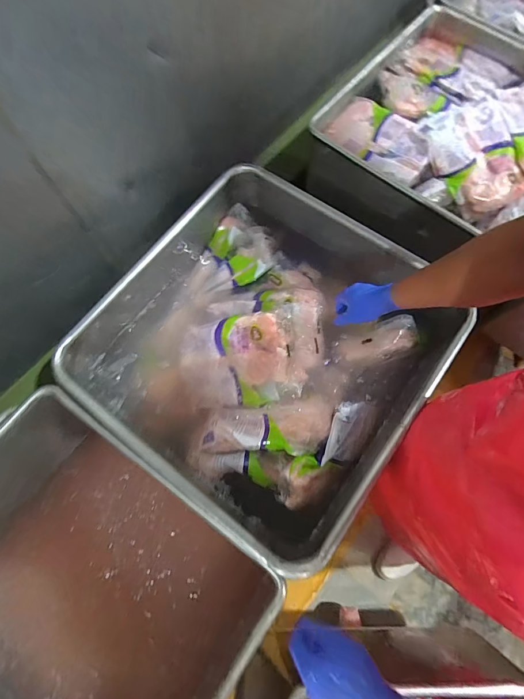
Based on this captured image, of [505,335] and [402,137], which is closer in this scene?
[402,137]

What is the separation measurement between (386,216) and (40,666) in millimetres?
1446

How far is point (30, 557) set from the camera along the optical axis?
0.93 meters

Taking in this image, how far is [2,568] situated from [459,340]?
123.8 cm

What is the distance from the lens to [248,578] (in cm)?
93.8

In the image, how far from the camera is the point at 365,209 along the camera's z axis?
98.1cm

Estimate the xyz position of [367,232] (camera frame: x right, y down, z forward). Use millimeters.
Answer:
(238, -266, 807)

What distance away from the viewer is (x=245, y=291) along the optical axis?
0.94 meters

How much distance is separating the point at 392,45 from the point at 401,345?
868 mm

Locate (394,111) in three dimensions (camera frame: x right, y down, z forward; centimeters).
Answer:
(37.4, -67.4, 100.8)

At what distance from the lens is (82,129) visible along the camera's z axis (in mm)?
627

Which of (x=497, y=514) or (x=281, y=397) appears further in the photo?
(x=281, y=397)

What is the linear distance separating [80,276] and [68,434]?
46.7 centimetres

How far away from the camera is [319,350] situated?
87.6 centimetres

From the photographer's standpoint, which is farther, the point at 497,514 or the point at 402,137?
the point at 402,137

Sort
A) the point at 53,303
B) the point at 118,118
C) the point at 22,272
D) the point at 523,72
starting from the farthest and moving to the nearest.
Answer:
the point at 523,72 → the point at 53,303 → the point at 22,272 → the point at 118,118

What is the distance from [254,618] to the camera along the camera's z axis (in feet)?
2.97

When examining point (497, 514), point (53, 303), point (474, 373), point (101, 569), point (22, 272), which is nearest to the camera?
point (497, 514)

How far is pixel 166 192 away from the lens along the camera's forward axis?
854 mm

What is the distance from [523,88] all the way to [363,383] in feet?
3.19

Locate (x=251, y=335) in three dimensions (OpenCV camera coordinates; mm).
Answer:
(-25, -33, 879)

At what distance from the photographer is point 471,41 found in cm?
107.9

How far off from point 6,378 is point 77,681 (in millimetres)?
759
